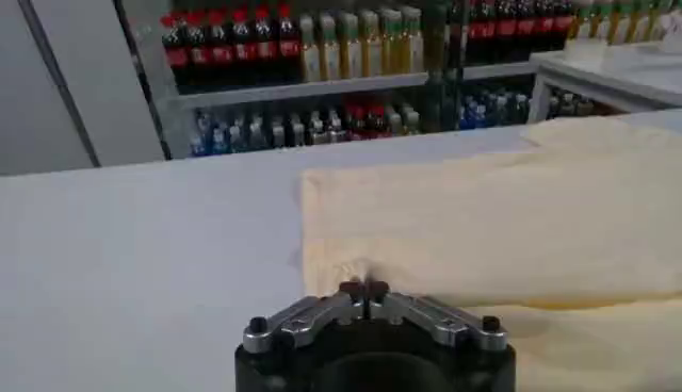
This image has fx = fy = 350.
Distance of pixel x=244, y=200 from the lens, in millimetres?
404 millimetres or so.

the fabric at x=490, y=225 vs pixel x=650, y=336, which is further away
I'd go with the fabric at x=490, y=225.

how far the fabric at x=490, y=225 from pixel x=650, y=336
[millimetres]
Approximately 141 millimetres.

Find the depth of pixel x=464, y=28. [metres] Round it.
It's roughly 1.10 metres from the lens.

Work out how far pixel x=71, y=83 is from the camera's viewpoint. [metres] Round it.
I'd say 1.66 metres.

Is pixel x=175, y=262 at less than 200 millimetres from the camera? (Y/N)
N

